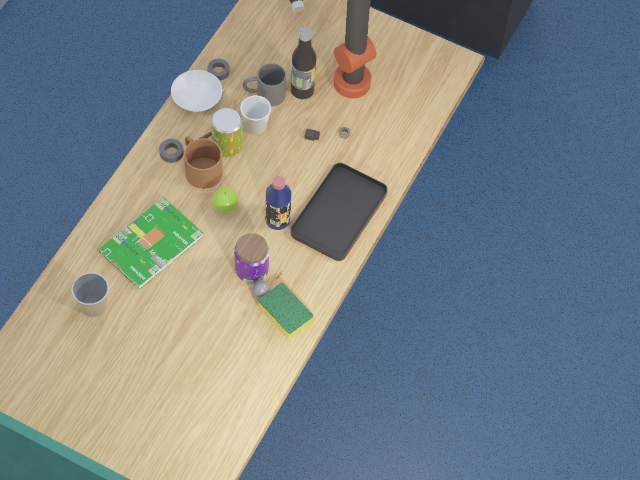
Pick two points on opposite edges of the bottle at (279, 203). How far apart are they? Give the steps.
True size: about 5.8 cm
Edges: (265, 203), (290, 203)
Size in pixels = 290 - 265 = 25 px
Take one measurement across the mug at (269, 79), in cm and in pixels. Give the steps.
True size: about 8.9 cm
Edges: (260, 95), (278, 65)
Size in pixels = sqrt((278 - 260)^2 + (95 - 65)^2) = 35 px
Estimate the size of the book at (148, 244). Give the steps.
True size: about 20.4 cm
Edges: (118, 269), (183, 216)
Size in pixels = sqrt((183 - 118)^2 + (269 - 216)^2) = 84 px
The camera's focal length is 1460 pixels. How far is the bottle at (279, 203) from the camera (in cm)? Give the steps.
Distance = focal length * true size / size in pixels = 1460 * 5.8 / 25 = 338.7 cm
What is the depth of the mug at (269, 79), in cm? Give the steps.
Distance = focal length * true size / size in pixels = 1460 * 8.9 / 35 = 371.3 cm
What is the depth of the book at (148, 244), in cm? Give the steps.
Distance = focal length * true size / size in pixels = 1460 * 20.4 / 84 = 354.6 cm
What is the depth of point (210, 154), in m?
3.554
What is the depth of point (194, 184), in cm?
352.3
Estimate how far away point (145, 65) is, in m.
4.642
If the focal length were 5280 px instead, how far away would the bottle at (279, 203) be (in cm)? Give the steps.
Distance = focal length * true size / size in pixels = 5280 * 5.8 / 25 = 1225.0 cm
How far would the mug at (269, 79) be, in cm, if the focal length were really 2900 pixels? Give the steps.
Distance = focal length * true size / size in pixels = 2900 * 8.9 / 35 = 737.4 cm
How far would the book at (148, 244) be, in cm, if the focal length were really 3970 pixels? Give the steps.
Distance = focal length * true size / size in pixels = 3970 * 20.4 / 84 = 964.1 cm
